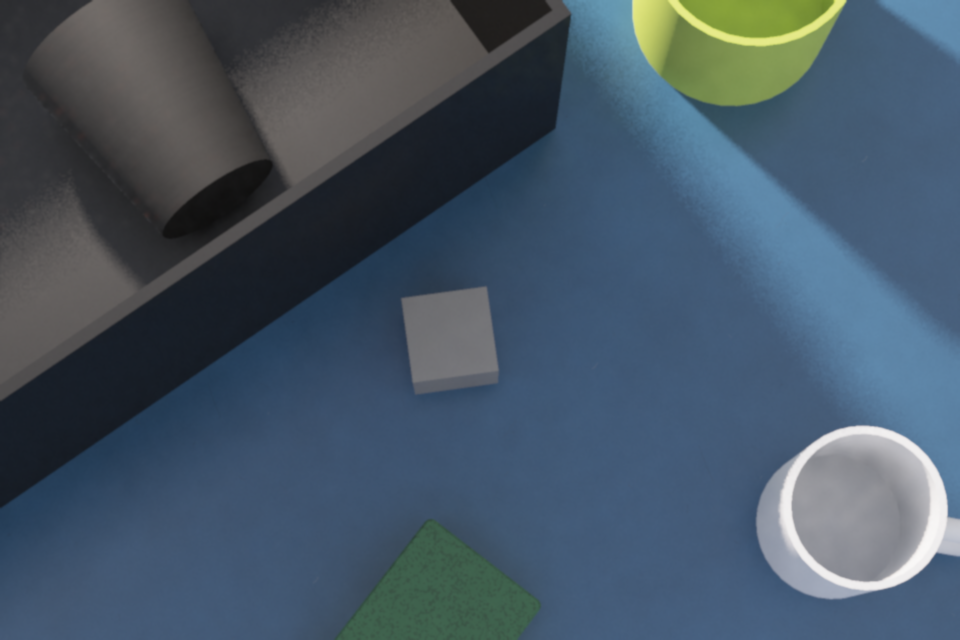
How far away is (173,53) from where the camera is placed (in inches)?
35.88

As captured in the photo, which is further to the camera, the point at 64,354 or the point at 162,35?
the point at 162,35

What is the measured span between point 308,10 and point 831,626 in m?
0.37

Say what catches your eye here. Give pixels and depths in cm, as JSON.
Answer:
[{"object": "cube", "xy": [450, 340], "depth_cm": 92.8}]

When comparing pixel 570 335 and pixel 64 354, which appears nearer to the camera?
pixel 64 354

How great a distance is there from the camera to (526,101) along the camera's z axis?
2.948ft

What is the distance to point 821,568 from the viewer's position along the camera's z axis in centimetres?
86.3

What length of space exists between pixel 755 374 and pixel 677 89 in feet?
0.45

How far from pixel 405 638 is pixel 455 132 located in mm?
221

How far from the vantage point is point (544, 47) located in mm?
836

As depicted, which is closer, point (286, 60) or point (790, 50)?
point (790, 50)

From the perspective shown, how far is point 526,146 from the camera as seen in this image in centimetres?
97.8

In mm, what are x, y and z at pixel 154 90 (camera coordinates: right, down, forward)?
(-139, -98, 904)

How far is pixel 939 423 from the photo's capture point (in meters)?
0.96

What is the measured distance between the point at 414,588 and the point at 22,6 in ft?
1.08

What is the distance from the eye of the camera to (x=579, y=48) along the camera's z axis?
3.249ft

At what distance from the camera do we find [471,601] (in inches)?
36.20

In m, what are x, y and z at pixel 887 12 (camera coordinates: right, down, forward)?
(0.191, -0.144, 0.993)
